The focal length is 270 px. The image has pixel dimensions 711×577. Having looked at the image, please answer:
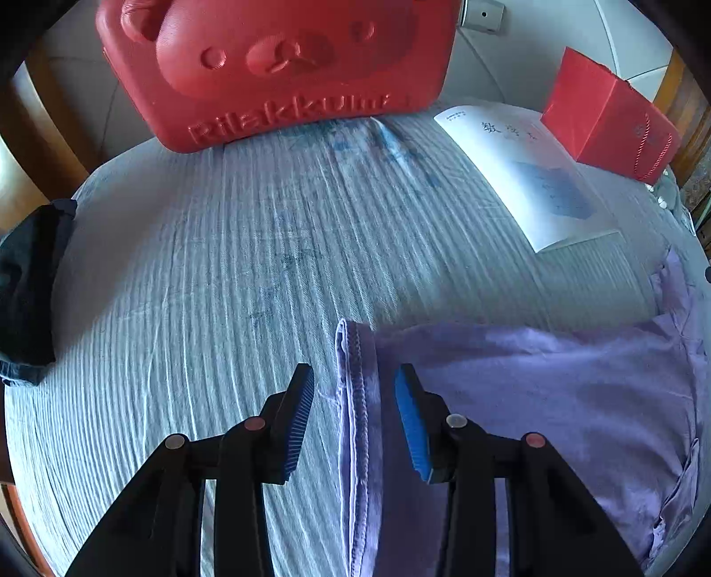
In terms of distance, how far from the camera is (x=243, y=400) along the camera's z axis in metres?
0.142

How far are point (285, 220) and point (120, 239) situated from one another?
0.591ft

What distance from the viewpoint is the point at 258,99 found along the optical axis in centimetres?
17.1

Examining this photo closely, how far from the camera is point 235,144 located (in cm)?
23.2

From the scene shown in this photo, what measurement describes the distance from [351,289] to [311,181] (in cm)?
10.2

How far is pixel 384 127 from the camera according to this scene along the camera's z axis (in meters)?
0.230

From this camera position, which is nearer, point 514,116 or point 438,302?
point 438,302

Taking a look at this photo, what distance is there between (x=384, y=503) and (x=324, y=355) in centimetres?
9.0

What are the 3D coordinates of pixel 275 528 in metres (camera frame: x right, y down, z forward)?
(-0.044, 0.129, 0.112)

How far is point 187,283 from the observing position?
0.171 meters

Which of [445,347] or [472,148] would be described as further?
[472,148]

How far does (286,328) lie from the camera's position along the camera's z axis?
0.519 ft

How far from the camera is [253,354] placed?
152mm

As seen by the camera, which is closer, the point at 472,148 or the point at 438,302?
the point at 438,302

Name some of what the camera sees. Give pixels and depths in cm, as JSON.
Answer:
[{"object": "bed", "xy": [186, 275], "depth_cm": 17.4}]

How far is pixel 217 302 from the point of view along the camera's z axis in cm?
16.5

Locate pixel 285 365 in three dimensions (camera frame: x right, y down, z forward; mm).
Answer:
(-38, 36, 150)

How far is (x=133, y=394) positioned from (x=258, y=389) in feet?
0.337
